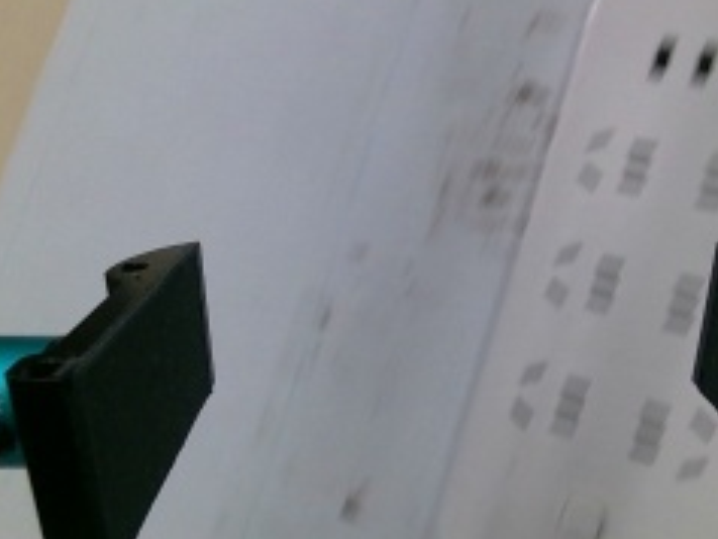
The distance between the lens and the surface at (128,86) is 13.6 in.
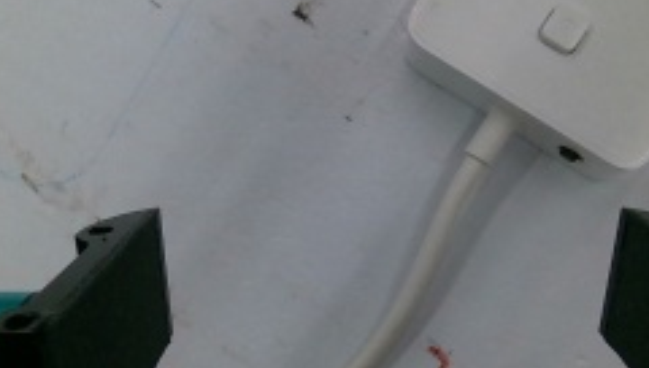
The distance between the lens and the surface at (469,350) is 8.0 in.
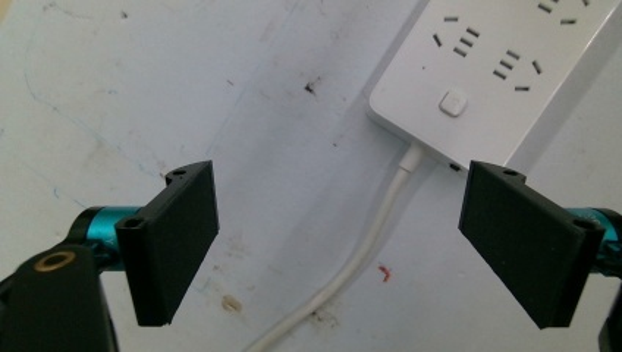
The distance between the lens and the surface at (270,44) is 8.8 in.
